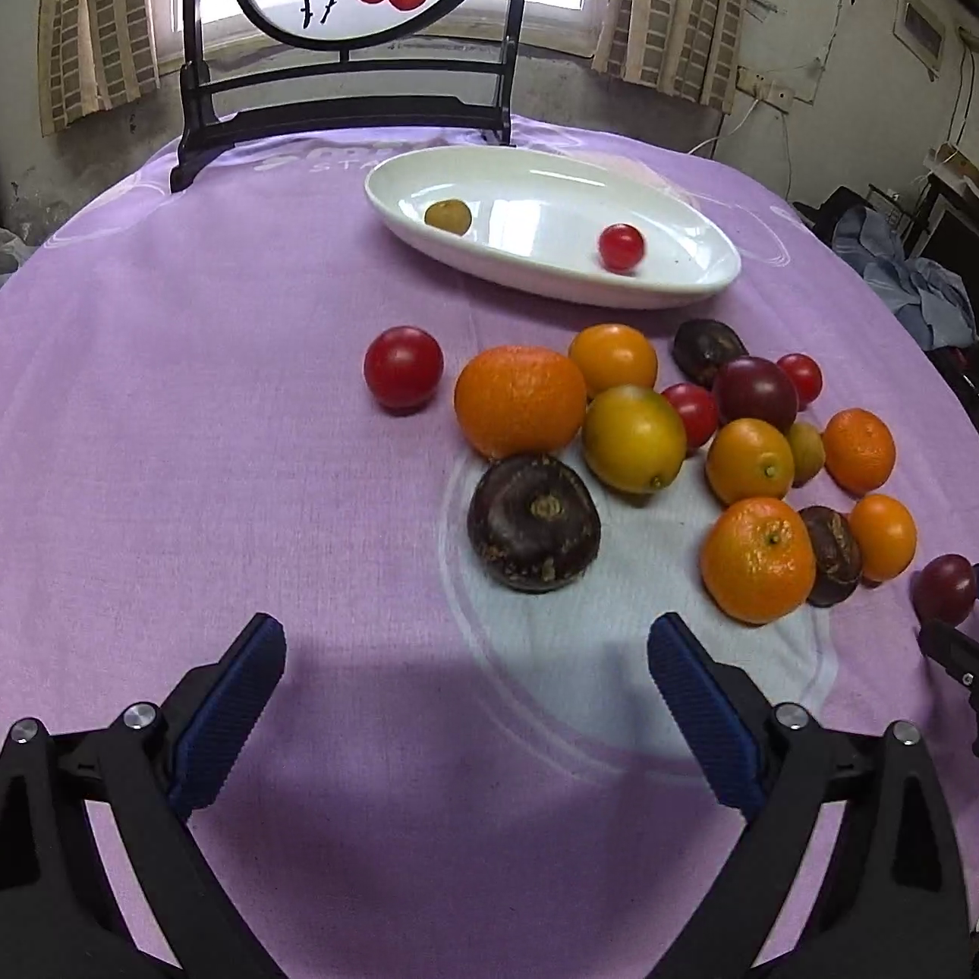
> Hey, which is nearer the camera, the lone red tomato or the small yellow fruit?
Of the two, the lone red tomato and the small yellow fruit, the one nearest the camera is the lone red tomato.
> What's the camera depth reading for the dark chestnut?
From the look of it, the dark chestnut is 13.4 cm from the camera.
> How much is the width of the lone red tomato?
The width across the lone red tomato works out to 3.0 cm.
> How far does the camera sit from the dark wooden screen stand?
Looking through the camera, the dark wooden screen stand is about 37.6 cm away.
